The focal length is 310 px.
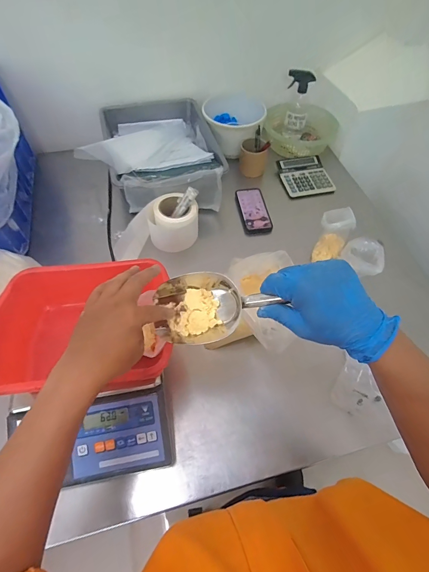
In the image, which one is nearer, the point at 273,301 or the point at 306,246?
the point at 273,301

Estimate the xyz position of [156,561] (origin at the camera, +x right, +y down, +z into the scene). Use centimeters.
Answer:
(-6.1, 28.9, 32.1)

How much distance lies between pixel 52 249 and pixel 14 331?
35.2 centimetres

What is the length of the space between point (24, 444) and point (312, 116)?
1.27 m

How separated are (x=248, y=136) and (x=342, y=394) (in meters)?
0.80

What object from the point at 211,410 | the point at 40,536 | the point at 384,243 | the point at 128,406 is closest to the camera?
the point at 40,536

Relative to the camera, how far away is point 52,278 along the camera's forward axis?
1.856 ft

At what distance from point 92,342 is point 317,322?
0.25m

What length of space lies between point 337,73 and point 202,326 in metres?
1.11

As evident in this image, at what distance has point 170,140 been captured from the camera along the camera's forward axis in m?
0.97

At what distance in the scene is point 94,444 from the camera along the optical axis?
0.50 metres

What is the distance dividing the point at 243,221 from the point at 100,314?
617 mm

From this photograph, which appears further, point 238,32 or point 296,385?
point 238,32

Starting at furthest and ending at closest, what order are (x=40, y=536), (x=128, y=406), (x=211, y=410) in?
(x=211, y=410) → (x=128, y=406) → (x=40, y=536)

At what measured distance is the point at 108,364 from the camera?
1.118ft

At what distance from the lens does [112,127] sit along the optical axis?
1024 millimetres

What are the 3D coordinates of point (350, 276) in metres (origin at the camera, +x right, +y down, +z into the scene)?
(0.152, -0.011, 0.340)

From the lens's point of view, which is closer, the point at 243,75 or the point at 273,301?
the point at 273,301

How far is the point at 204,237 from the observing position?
0.93 m

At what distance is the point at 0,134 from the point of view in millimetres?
613

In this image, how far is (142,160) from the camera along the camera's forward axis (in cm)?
86.7

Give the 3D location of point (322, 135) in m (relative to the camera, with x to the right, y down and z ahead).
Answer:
(0.404, -0.561, 1.142)

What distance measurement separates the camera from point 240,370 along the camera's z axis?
0.64 meters
